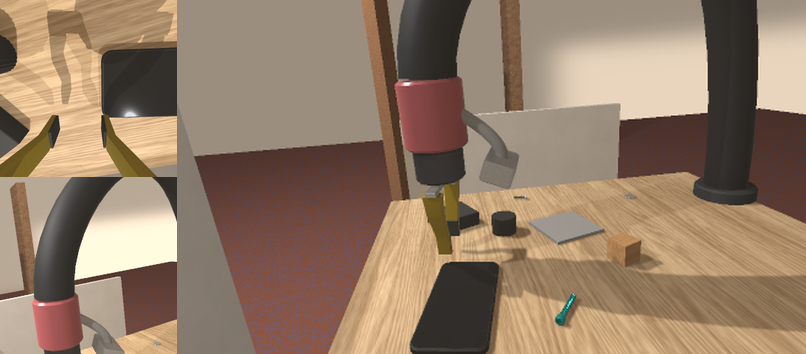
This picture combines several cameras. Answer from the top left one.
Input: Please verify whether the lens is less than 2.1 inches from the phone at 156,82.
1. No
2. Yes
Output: 1.
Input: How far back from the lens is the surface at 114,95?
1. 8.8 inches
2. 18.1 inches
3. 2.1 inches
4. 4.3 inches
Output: 4.
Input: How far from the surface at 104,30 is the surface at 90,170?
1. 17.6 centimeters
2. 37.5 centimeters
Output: 1.
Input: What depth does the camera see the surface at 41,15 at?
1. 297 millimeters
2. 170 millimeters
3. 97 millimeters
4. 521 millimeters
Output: 3.
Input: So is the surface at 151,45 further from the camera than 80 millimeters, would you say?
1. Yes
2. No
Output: 1.
